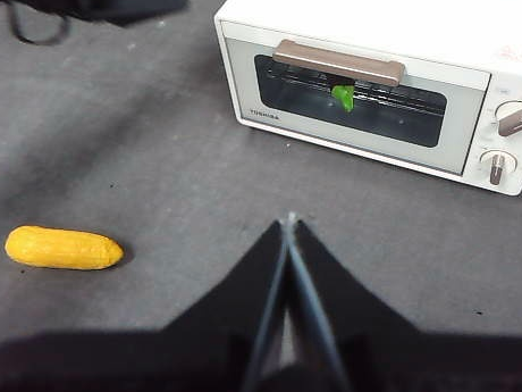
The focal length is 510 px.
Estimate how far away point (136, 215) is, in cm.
63.0
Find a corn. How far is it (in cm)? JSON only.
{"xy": [33, 245], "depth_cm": 56.4}
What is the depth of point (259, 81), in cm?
62.0
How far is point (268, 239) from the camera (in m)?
0.12
